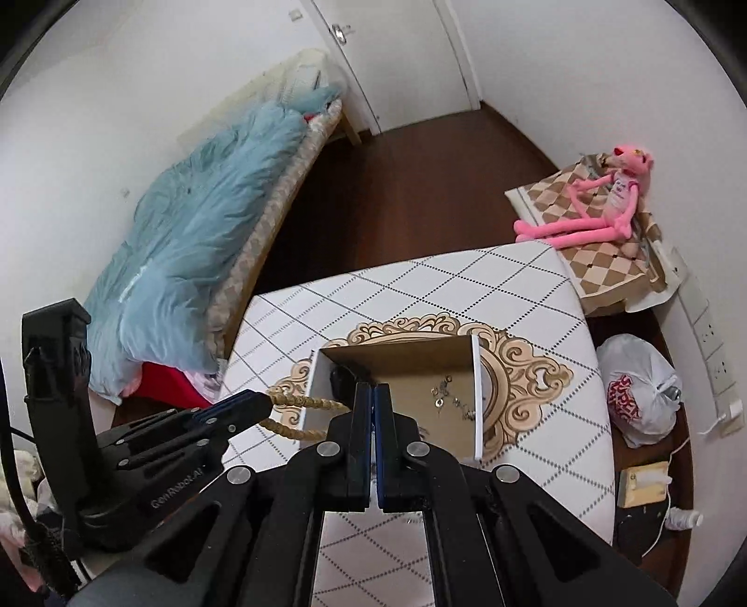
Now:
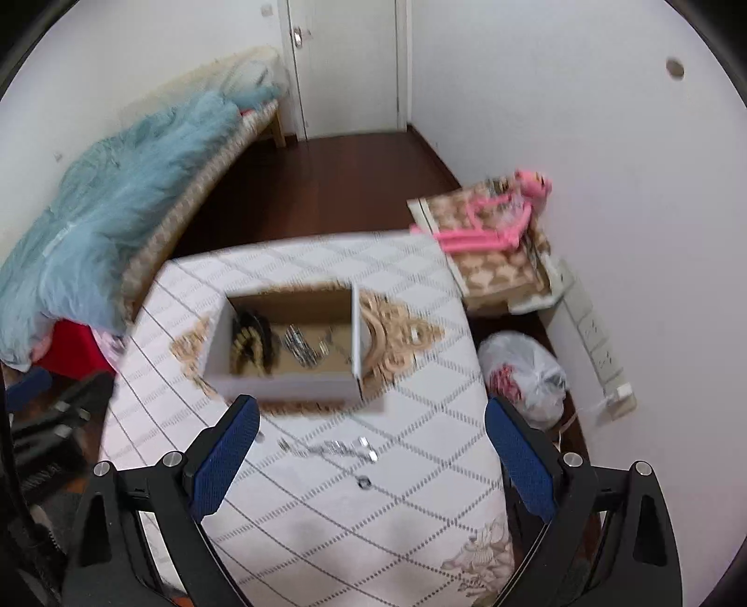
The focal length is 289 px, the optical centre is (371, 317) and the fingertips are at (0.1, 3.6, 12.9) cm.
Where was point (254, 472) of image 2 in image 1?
[358, 535]
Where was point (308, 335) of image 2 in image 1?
[419, 385]
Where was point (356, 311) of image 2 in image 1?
[477, 365]
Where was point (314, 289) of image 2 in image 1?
[423, 329]
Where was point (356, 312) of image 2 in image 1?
[477, 367]
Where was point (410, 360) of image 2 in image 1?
[535, 412]
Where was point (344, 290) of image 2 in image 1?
[459, 333]
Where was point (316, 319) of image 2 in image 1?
[428, 367]
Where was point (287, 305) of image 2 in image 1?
[393, 355]
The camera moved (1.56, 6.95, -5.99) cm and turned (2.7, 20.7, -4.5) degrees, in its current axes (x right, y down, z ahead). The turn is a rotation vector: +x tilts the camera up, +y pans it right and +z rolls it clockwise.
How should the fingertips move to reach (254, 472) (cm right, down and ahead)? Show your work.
In image 1: (358, 535)
Lens distortion: too large to triangulate
Depth by eye ≈ 27.5 cm
Right of the camera ≈ -13.5 cm
Down from the camera ≈ 17.8 cm
Offset = (right, down, depth) - fingertips = (-13.5, 17.8, 27.5) - (0.1, 3.6, 12.9) = (-13.6, 14.2, 14.6) cm
Is that point where the fingertips would close? no
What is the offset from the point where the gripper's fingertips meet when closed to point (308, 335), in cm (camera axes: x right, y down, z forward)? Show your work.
In image 1: (419, 385)
Lens distortion: small
With the camera's turn undone = (419, 385) rotated by (-2.7, -20.7, 4.5) degrees = (307, 400)
Shift in y = 400 - 335 = 65 px
Pixels from centre = 400 - 317 = 83 px
Depth = (focal length · move down - pixels from centre · move ahead) / shift = (289 · 6.95 - 83 · (-5.99)) / 65 = (2008.55 - (-497.17)) / 65 = 2505.72 / 65 = 38.5 cm
Right of the camera ≈ -8.6 cm
Down from the camera ≈ 2.4 cm
Offset = (right, down, depth) - fingertips = (-8.6, 2.4, 38.5) - (0.1, 3.6, 12.9) = (-8.7, -1.2, 25.6) cm
Is that point where the fingertips would close? no
